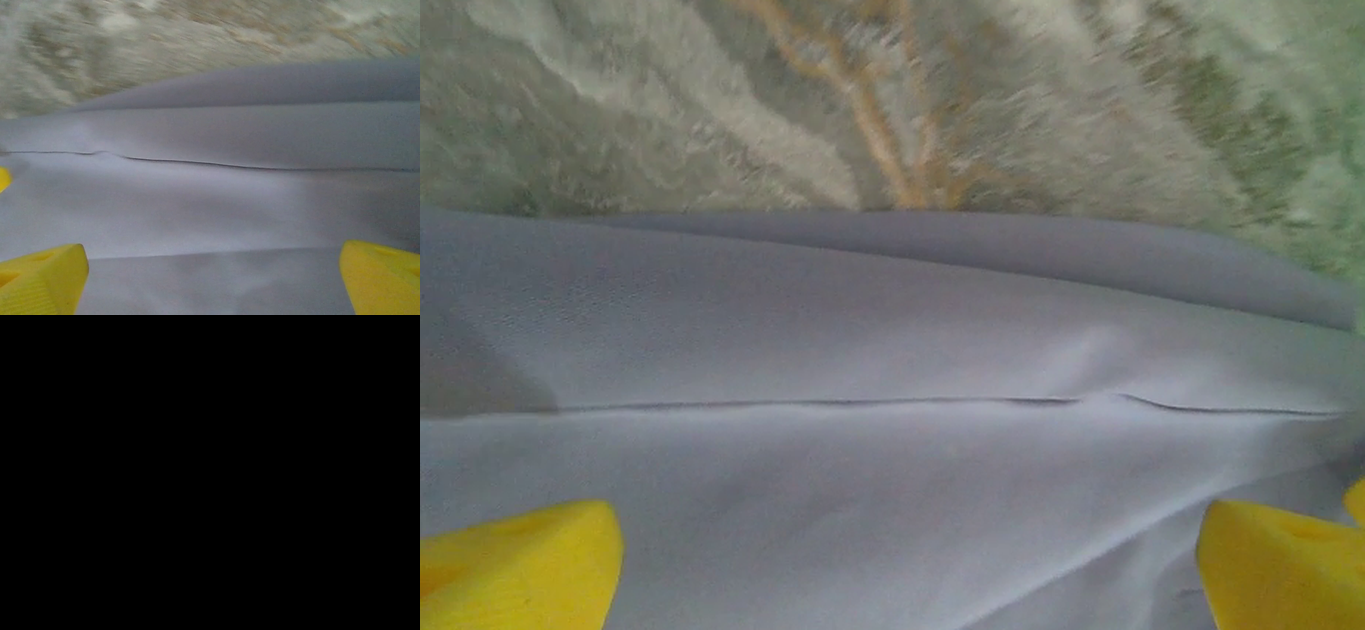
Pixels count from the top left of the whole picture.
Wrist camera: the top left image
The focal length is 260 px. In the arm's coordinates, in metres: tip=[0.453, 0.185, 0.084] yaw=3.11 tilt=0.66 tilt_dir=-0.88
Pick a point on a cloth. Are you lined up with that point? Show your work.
Cloth: pixel (217, 210)
Going straight down, the gripper lands at: (258, 224)
Offset right in the picture ≈ -0.024 m
Offset up in the picture ≈ 0.006 m
Picture right, in the arm's axes = (cos(yaw), sin(yaw)) = (cos(3.11), sin(3.11)) = (-1.000, 0.032)
Picture up, in the arm's axes = (-sin(yaw), cos(yaw)) = (-0.032, -1.000)
Move = offset right × picture right + offset up × picture up = -0.024 × (-1.000, 0.032) + 0.006 × (-0.032, -1.000) = (0.024, -0.007) m
New position = tip + move = (0.453, 0.185) + (0.024, -0.007) = (0.477, 0.178) m
Length of the move = √(0.024² + (-0.007)²) = 0.025 m
Lined up (within 0.02 m)? 0.025 ≥ 0.02, so no
